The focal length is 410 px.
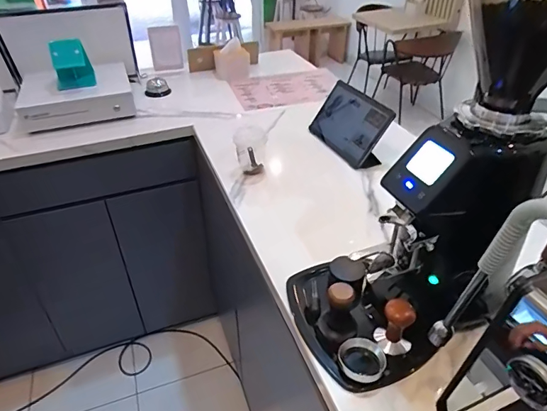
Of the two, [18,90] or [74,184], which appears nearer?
[74,184]

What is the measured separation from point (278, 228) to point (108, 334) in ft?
3.471

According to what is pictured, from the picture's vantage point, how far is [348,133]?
3.603 ft

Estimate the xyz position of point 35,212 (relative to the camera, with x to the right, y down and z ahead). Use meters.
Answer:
(-0.715, 0.021, 1.203)

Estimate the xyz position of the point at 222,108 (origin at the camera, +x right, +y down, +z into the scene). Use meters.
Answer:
(-0.178, -0.339, 1.415)

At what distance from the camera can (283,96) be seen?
1.453 m

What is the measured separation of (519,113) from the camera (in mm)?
512

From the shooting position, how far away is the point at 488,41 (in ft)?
1.628

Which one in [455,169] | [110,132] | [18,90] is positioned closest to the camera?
[455,169]

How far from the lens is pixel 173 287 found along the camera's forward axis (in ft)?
5.426

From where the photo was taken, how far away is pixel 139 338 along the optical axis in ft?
5.508

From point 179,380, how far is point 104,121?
1024mm

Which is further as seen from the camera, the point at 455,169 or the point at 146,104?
the point at 146,104

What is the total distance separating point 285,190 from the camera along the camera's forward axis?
956mm

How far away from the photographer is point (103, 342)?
1616 millimetres

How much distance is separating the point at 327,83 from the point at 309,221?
79.1cm

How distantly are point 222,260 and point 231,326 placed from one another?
311 millimetres

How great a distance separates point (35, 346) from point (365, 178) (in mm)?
1305

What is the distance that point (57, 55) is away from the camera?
1100 mm

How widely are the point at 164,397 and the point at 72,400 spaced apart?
0.335 m

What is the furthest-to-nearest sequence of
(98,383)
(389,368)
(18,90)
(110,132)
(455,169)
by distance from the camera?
1. (98,383)
2. (18,90)
3. (110,132)
4. (389,368)
5. (455,169)

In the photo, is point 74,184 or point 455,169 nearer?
point 455,169

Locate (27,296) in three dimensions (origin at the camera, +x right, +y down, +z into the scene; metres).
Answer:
(-0.818, 0.302, 1.341)
